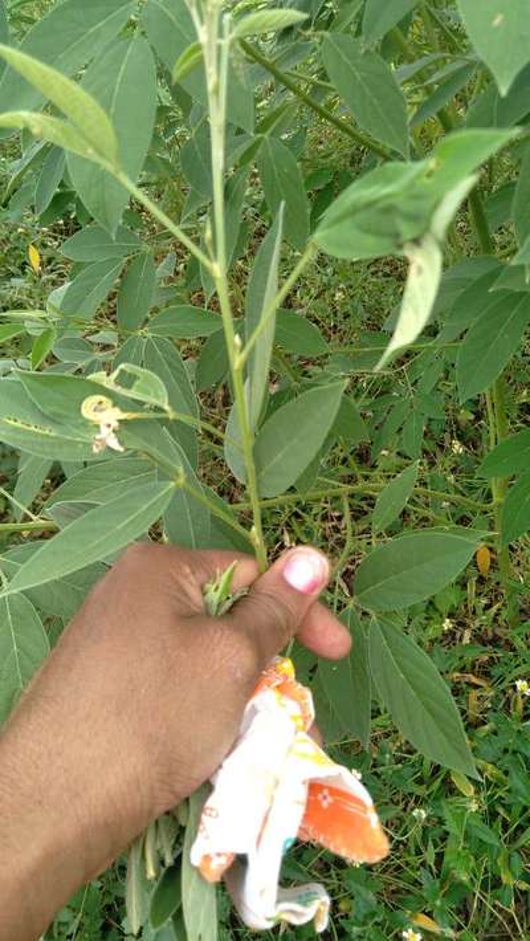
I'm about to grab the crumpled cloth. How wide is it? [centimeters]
11.5 cm.
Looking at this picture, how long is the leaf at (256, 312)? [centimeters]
14.8 cm.
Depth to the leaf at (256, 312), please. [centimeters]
92.4 cm.
